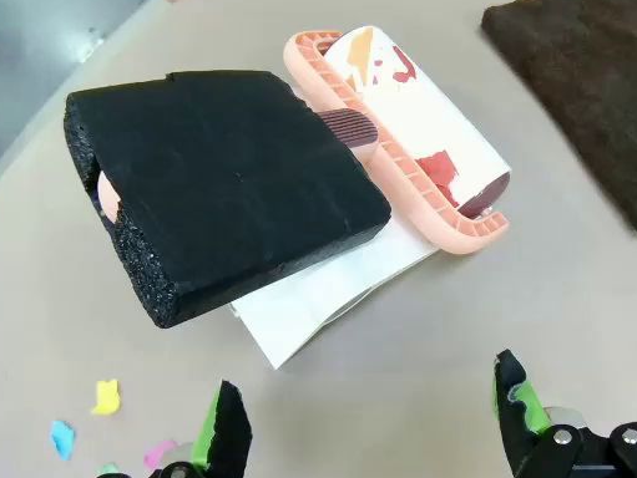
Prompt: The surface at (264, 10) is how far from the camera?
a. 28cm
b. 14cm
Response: a. 28cm

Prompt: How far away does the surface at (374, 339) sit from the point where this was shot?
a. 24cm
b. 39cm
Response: a. 24cm

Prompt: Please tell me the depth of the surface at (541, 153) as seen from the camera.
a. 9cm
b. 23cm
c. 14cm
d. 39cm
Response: b. 23cm

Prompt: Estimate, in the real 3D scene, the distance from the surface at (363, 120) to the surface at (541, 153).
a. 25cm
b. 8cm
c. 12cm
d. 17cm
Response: c. 12cm

